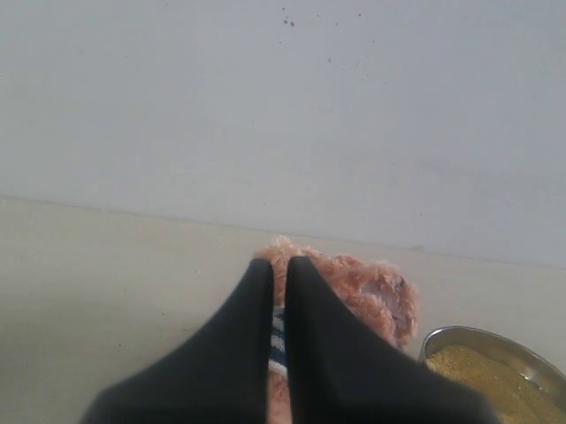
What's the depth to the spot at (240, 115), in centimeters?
64.3 cm
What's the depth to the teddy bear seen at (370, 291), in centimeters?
39.5 cm
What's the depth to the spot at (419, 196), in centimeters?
71.0 cm
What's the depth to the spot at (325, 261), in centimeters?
41.9 cm
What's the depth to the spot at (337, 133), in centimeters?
66.0 cm
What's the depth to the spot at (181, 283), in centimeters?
54.8 cm
